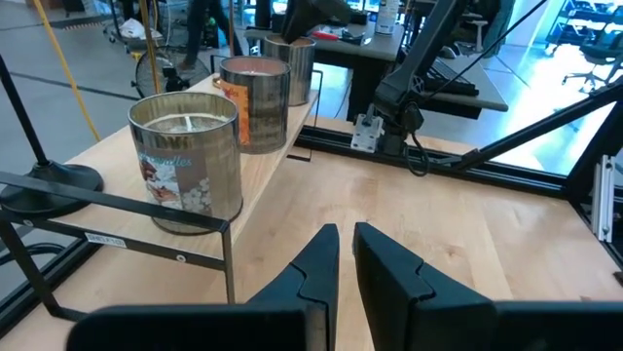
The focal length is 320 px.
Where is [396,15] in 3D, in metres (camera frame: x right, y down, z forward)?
(0.278, -0.551, 1.054)

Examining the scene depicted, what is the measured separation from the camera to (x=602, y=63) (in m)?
4.552

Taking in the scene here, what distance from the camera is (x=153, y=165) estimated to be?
0.210m

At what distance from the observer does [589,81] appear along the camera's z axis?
4424 mm

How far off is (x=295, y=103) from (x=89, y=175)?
0.293 metres

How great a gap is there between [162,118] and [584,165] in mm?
715

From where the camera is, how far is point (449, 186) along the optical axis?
2.024ft

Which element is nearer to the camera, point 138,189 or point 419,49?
point 138,189

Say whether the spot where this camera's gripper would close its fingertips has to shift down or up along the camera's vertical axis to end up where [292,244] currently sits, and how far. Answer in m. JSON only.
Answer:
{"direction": "down", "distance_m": 0.074}

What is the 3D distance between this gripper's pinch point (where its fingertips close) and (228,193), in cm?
15.4

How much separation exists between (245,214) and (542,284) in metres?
0.429

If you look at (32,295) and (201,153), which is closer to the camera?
(201,153)

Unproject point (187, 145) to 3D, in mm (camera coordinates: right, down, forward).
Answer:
(-82, -21, 203)

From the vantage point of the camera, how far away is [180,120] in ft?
0.820

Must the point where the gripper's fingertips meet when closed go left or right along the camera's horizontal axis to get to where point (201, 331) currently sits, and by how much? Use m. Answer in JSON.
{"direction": "left", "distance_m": 0.023}

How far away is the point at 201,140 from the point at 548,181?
0.711m

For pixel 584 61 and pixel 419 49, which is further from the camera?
pixel 584 61

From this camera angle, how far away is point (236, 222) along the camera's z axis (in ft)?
0.860

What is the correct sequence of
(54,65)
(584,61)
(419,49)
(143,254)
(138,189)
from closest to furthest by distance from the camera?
1. (138,189)
2. (143,254)
3. (419,49)
4. (54,65)
5. (584,61)

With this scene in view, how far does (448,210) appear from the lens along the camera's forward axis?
554mm

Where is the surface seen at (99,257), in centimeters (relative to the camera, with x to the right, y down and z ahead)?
(-27.0, 9.9, 39.4)

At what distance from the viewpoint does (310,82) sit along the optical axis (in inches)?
19.20

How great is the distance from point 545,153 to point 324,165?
237.2cm

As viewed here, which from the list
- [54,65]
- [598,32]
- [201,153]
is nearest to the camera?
[201,153]

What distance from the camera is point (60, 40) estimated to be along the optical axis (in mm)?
3987

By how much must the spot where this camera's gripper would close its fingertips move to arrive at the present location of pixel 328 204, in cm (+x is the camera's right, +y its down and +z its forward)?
(1.4, 2.3, 42.3)

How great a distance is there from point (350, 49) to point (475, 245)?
633mm
